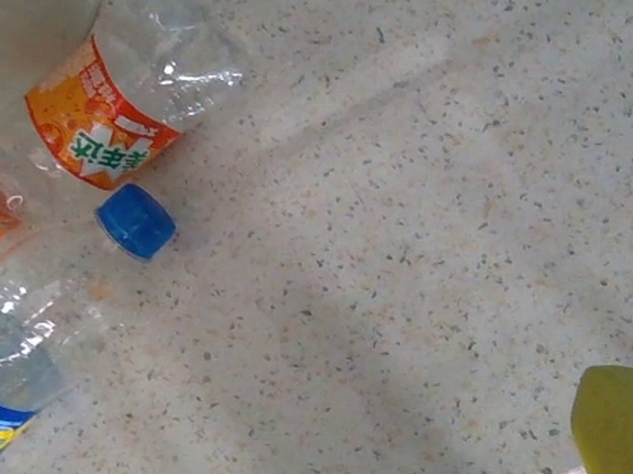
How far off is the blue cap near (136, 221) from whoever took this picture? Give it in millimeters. roughly 241 millimeters
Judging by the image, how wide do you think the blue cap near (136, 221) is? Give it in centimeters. roughly 3.0 centimeters
